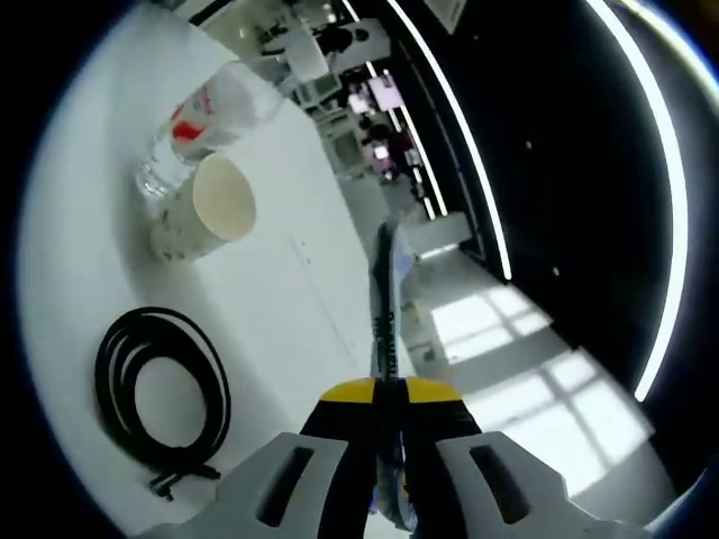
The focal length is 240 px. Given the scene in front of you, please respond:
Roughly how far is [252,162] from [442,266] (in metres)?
5.817

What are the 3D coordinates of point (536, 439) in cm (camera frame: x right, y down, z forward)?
(156.9, 167.7, 164.0)

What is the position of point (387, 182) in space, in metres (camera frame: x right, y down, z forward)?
(0.036, -1.072, 2.574)

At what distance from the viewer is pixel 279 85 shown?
110 millimetres

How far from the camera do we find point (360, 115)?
2.949 m

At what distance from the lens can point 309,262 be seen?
17.35 inches

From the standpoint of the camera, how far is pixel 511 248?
3.958 m

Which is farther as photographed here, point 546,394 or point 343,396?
point 546,394

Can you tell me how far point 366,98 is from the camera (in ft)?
9.078

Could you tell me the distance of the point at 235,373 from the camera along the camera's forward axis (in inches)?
6.98

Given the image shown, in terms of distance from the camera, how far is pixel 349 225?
2.935ft

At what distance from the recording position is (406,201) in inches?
101.26

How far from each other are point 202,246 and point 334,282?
40.9 cm

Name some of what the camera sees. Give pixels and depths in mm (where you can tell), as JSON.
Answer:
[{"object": "paper cup", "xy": [208, 208], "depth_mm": 116}, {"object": "clear water bottle", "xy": [197, 124]}, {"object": "coiled black cable", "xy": [157, 387]}, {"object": "white table", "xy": [303, 314], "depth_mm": 353}]

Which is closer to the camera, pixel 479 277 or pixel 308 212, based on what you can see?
pixel 308 212

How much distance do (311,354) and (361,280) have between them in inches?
18.44

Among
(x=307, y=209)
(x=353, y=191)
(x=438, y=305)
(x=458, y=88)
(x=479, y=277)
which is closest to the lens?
(x=307, y=209)

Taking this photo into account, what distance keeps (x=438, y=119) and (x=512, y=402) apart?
5302 millimetres
